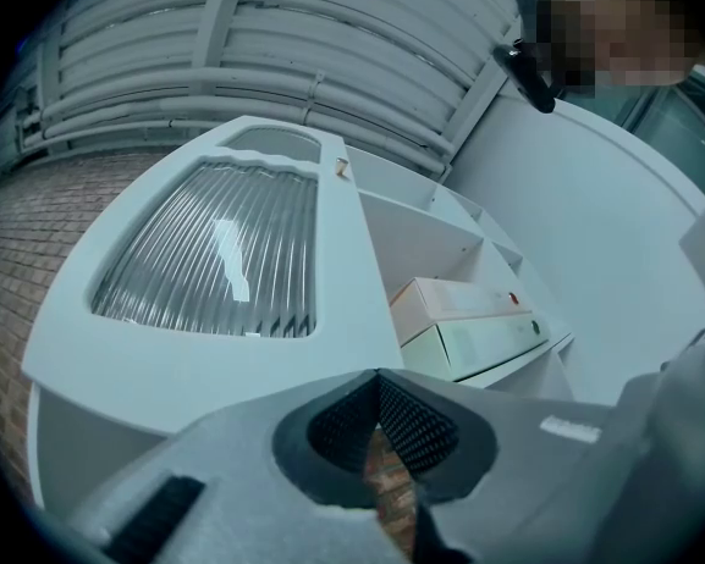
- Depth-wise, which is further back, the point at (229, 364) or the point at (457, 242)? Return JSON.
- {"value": "point at (457, 242)"}
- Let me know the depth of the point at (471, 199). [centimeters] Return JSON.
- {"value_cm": 109.4}
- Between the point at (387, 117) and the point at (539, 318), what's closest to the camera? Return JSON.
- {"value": "point at (539, 318)"}
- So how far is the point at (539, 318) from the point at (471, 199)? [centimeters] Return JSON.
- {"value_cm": 117.9}
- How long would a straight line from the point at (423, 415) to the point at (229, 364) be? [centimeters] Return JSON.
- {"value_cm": 11.6}
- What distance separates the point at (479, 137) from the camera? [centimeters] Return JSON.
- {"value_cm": 97.2}
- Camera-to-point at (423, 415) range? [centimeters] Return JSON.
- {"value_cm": 6.3}
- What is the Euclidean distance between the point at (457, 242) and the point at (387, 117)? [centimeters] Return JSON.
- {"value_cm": 91.9}
